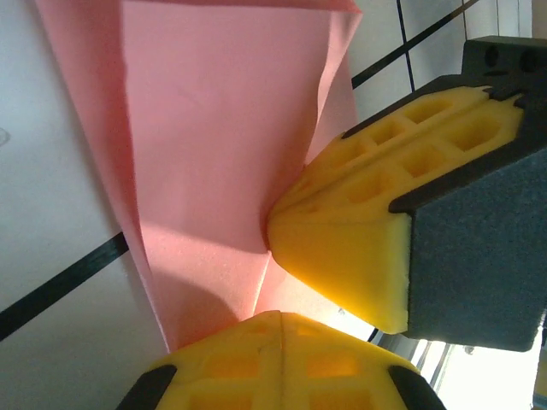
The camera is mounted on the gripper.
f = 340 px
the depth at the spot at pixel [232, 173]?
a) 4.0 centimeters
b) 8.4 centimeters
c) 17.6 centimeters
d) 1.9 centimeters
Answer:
b) 8.4 centimeters
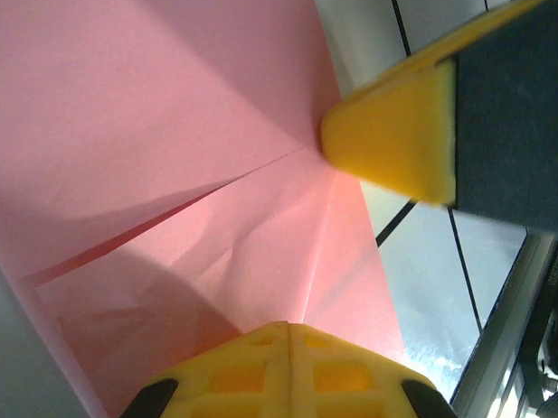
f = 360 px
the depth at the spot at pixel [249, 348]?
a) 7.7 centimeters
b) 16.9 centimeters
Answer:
a) 7.7 centimeters
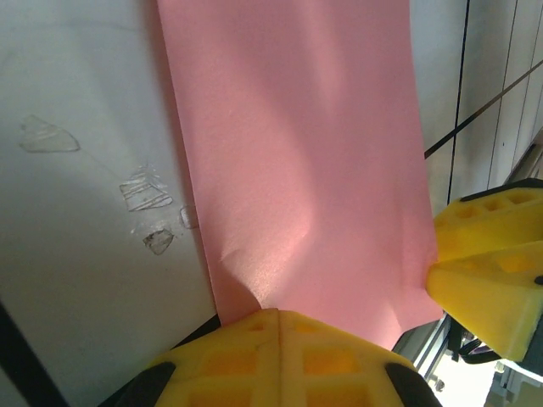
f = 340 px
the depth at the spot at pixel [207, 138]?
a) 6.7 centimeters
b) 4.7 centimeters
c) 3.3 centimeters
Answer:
a) 6.7 centimeters
